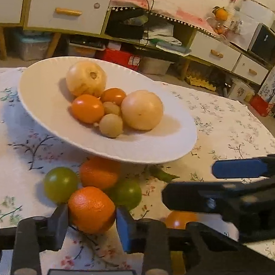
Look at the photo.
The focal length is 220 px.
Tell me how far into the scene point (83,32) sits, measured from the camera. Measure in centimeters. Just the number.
97.0
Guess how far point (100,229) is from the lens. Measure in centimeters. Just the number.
14.2
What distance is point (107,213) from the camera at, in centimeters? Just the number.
14.4
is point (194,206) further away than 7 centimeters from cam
Yes
